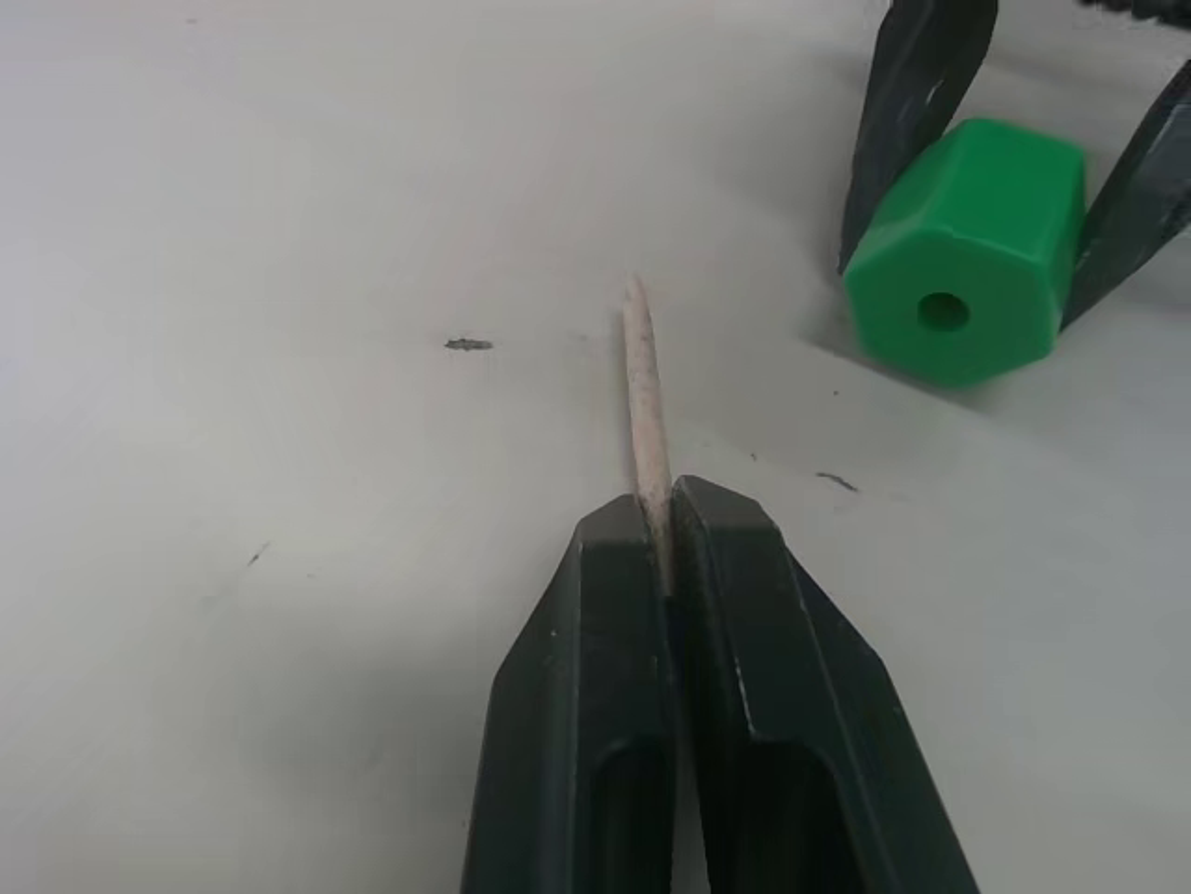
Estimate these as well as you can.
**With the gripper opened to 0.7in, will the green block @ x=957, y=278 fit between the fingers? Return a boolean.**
False

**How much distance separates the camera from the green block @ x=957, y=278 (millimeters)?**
101mm

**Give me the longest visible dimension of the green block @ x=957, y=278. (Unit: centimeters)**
4.0cm

